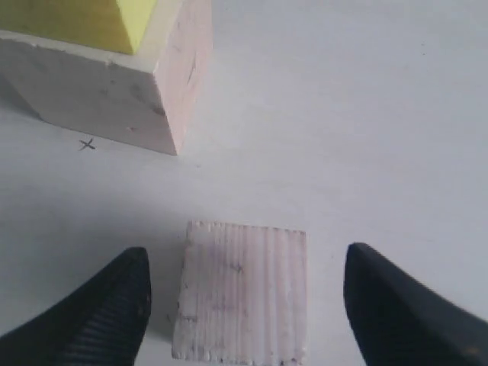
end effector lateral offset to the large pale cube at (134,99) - 48mm to the left
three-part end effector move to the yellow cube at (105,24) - 49mm to the left, 74mm up, 41mm forward
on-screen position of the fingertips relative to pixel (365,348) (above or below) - above
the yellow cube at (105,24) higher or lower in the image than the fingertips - higher
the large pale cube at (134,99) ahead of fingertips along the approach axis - 66mm
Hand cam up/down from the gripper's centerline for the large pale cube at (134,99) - up
